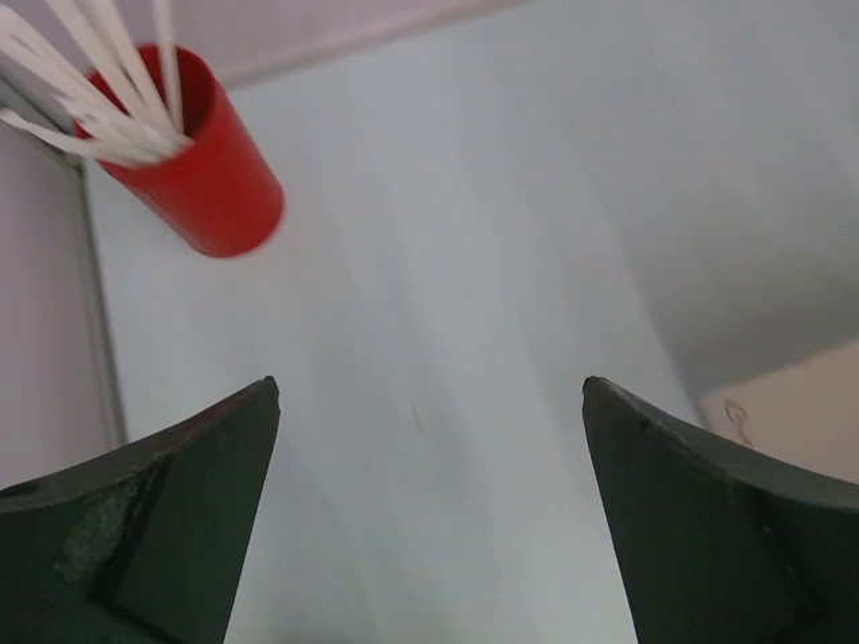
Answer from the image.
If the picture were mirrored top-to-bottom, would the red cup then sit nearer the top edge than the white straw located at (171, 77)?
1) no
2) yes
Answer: 2)
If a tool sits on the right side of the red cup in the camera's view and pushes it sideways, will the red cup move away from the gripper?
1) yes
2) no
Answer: 1)
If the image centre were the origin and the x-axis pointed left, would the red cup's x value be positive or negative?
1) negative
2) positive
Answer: 2)
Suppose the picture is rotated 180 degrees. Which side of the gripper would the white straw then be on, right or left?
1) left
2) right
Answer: 2)
